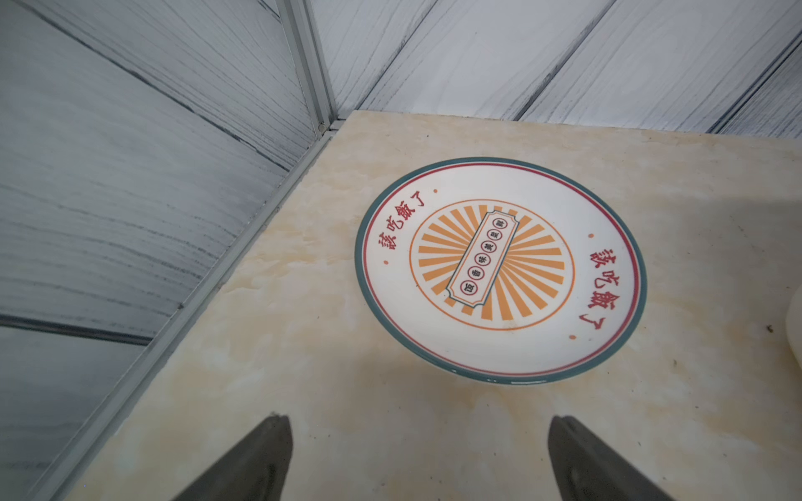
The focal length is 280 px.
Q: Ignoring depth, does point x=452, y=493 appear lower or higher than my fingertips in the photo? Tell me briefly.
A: Point x=452, y=493 is lower in the photo.
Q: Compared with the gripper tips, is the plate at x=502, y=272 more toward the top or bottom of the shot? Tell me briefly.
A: The plate at x=502, y=272 is closer to the top edge than the gripper tips.
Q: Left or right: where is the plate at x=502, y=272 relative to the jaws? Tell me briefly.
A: Right, judging by the image.
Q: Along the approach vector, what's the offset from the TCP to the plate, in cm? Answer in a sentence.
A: I'd say 11.1 centimeters.
